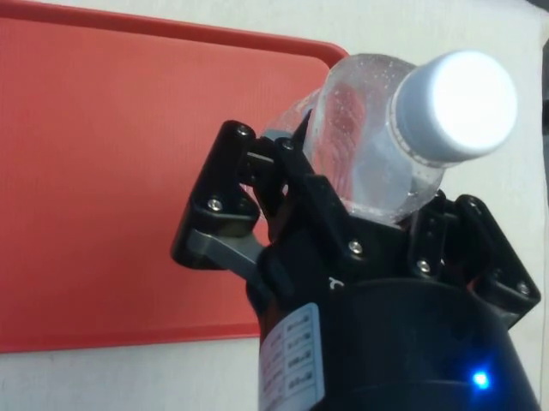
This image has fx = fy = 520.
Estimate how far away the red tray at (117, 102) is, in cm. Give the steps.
Real size ≈ 26.1 cm
Opposite edges: (172, 22), (172, 341)
Apparent size = 341 − 22 = 319 px
Distance = focal length × real size ÷ apparent size = 520 × 26.1 ÷ 319 = 42.5 cm
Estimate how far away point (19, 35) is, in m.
0.402
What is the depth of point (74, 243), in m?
0.410
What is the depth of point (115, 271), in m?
0.419
